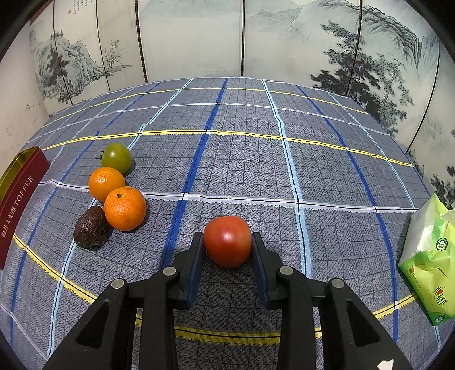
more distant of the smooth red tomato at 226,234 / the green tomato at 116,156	the green tomato
